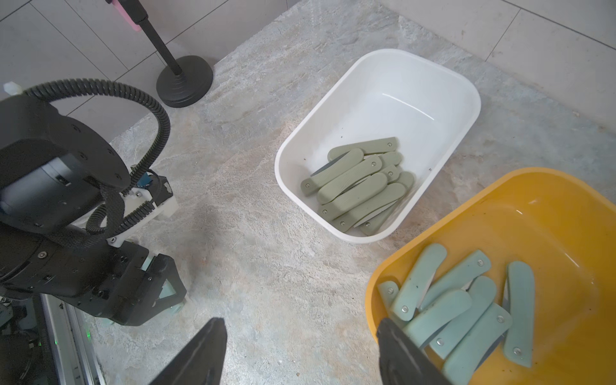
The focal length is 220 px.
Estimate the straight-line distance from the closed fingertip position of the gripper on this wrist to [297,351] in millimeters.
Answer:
203

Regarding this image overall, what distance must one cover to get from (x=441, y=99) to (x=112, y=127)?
0.602 m

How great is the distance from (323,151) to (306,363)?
0.269 m

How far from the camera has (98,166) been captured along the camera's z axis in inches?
6.15

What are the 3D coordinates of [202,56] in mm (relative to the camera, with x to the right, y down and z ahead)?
(-223, -316, 499)

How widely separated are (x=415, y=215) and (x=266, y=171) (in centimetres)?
22.8

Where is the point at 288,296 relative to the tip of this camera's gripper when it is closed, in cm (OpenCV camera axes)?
(-1.5, 6.4, 18.9)

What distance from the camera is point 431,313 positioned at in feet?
0.755

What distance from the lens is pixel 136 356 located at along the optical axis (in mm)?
289

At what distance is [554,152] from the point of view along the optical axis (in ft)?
0.937

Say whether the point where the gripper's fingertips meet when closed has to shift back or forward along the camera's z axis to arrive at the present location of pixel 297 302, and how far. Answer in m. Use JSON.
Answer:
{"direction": "forward", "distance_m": 0.184}

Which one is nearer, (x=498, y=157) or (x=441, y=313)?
(x=441, y=313)

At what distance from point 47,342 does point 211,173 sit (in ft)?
1.072

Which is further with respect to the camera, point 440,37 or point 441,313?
point 440,37

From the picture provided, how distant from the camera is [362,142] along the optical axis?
0.328 metres

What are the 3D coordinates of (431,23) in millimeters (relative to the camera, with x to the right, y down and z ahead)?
(237, -301, 387)

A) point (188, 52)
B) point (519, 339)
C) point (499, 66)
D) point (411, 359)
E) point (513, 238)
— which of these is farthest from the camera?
point (188, 52)

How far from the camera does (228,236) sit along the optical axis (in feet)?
1.072

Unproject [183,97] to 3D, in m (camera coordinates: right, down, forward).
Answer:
(-0.229, -0.196, 0.427)

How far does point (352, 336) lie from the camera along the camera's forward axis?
0.256 m

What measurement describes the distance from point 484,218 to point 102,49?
25.66 inches

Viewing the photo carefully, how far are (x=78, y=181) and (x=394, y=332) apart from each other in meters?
0.205

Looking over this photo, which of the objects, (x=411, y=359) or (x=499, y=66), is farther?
(x=499, y=66)

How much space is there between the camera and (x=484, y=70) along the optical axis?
1.136ft

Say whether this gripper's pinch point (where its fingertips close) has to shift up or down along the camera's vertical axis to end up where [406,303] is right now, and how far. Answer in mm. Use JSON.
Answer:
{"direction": "down", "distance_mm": 52}

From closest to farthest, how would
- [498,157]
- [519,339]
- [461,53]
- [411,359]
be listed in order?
[411,359] < [519,339] < [498,157] < [461,53]

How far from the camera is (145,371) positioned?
281 mm
